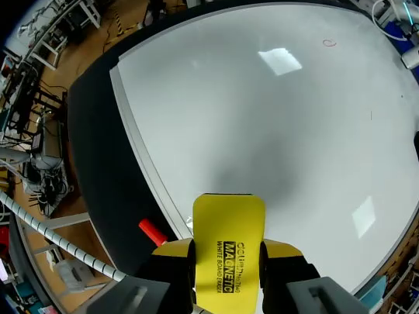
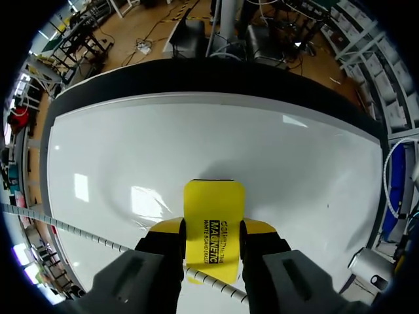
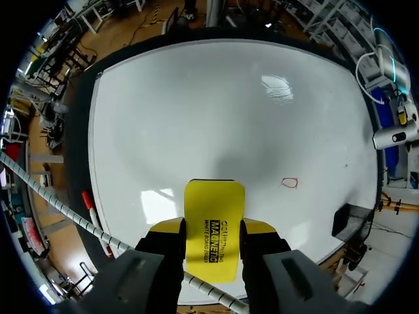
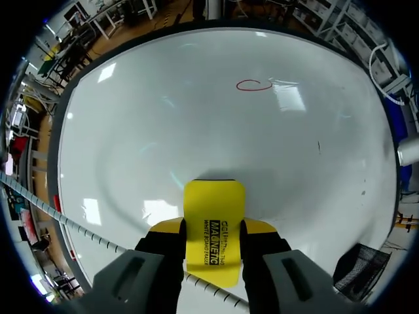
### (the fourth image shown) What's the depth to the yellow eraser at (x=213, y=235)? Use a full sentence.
The camera sees the yellow eraser at (x=213, y=235) at a depth of 3.7in.

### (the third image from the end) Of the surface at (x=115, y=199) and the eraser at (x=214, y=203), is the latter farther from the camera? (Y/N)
N

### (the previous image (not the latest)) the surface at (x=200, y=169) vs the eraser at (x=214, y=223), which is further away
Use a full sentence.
Measured from the camera, the farther of the surface at (x=200, y=169) and the eraser at (x=214, y=223) is the surface at (x=200, y=169).

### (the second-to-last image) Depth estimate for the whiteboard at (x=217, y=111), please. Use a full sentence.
From the lens, the whiteboard at (x=217, y=111) is about 8.2in away.

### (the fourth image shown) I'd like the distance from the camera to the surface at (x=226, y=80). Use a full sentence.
The surface at (x=226, y=80) is at a depth of 5.8in.

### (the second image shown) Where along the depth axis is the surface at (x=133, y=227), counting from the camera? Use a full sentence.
Looking through the camera, the surface at (x=133, y=227) is about 5.6in away.

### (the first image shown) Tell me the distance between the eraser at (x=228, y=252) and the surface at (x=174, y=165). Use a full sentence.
The distance from the eraser at (x=228, y=252) to the surface at (x=174, y=165) is 4.7in.

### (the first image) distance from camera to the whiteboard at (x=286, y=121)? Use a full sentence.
The camera is separated from the whiteboard at (x=286, y=121) by 7.0in.

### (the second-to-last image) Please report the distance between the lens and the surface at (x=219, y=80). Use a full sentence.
The camera is separated from the surface at (x=219, y=80) by 8.3in.

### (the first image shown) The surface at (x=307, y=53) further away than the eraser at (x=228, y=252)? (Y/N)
Y

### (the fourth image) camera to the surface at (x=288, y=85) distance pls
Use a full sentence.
The distance from the camera to the surface at (x=288, y=85) is 5.7in.

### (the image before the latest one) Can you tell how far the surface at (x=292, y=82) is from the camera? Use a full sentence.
The picture puts the surface at (x=292, y=82) at a depth of 8.7in.

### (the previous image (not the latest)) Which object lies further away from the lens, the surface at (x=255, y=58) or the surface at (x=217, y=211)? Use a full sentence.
For the surface at (x=255, y=58) versus the surface at (x=217, y=211), the deeper object is the surface at (x=255, y=58).

